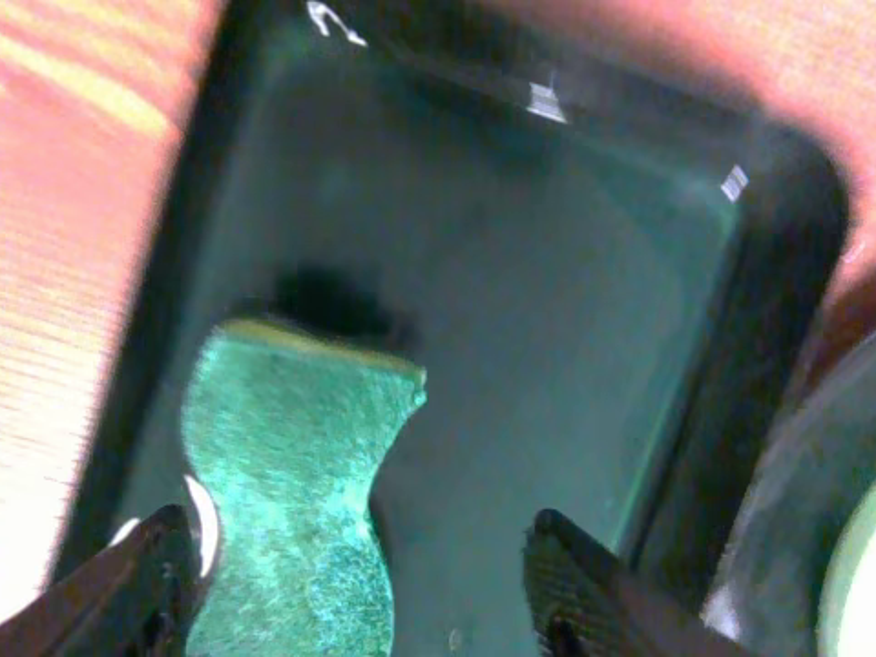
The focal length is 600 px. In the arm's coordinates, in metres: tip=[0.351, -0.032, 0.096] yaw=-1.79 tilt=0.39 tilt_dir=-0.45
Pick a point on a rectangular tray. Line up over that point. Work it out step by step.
Rectangular tray: pixel (539, 294)
Going straight down, the gripper lands at: (332, 428)
Error right in the image ≈ 0.071 m
Error up in the image ≈ 0.038 m
Image right, in the arm's axes = (cos(yaw), sin(yaw)) = (cos(-1.79), sin(-1.79)) = (-0.217, -0.976)
Image up, in the arm's axes = (-sin(yaw), cos(yaw)) = (0.976, -0.217)
Move = error right × image right + error up × image up = 0.071 × (-0.217, -0.976) + 0.038 × (0.976, -0.217) = (0.022, -0.078) m
New position = tip + move = (0.351, -0.032) + (0.022, -0.078) = (0.373, -0.110) m
Distance to move = √(0.022² + (-0.078)²) = 0.081 m
Lined up already (within 0.02 m)? 0.081 ≥ 0.02, so no
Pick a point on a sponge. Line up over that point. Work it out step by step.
Sponge: pixel (292, 458)
Going straight down, the gripper lands at: (332, 428)
Error right in the image ≈ -0.010 m
Error up in the image ≈ -0.008 m
Image right, in the arm's axes = (cos(yaw), sin(yaw)) = (cos(-1.79), sin(-1.79)) = (-0.217, -0.976)
Image up, in the arm's axes = (-sin(yaw), cos(yaw)) = (0.976, -0.217)
Move = error right × image right + error up × image up = -0.010 × (-0.217, -0.976) + (-0.008) × (0.976, -0.217) = (-0.006, 0.011) m
New position = tip + move = (0.351, -0.032) + (-0.006, 0.011) = (0.345, -0.021) m
Distance to move = √((-0.006)² + 0.011²) = 0.013 m
Lined up already (within 0.02 m)? 0.013 < 0.02, so yes
